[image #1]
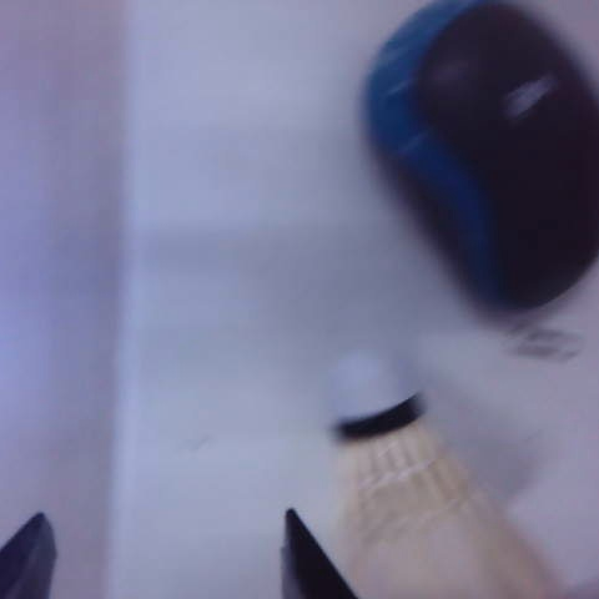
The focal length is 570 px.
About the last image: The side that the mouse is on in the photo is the right.
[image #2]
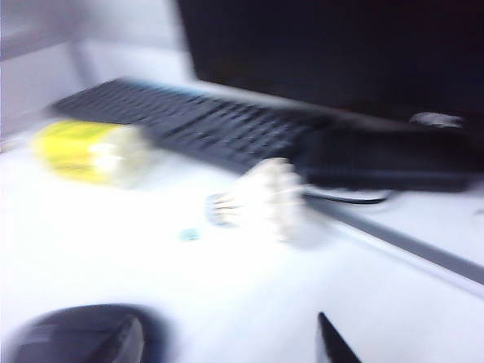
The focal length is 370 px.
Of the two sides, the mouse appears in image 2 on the left.
